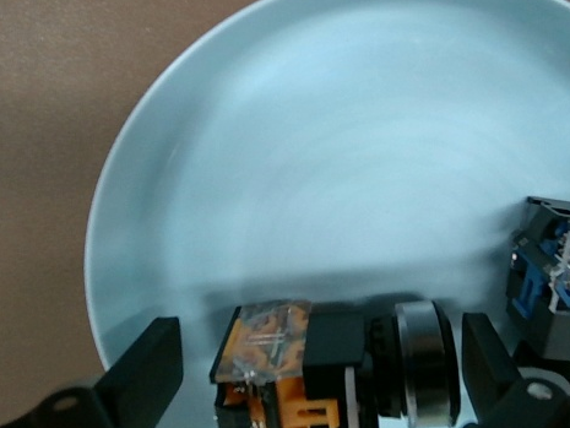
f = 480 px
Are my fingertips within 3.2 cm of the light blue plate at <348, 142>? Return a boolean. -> False
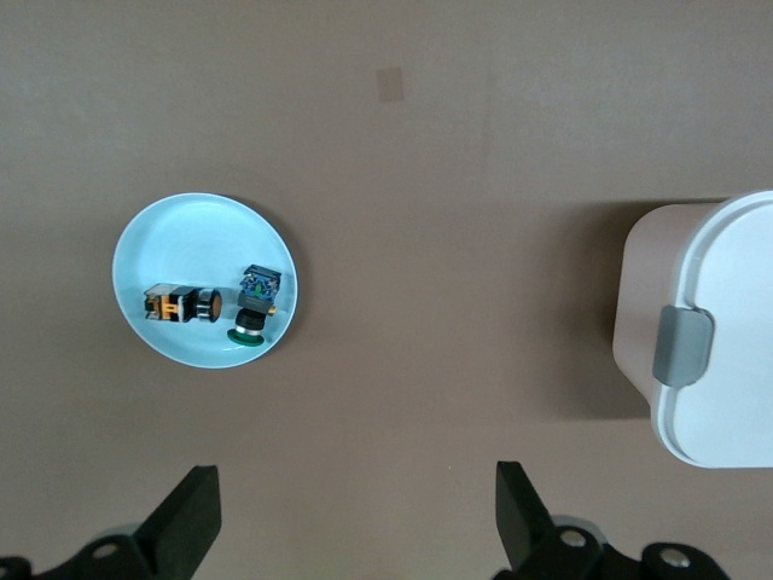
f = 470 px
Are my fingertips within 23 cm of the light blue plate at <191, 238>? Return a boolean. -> False
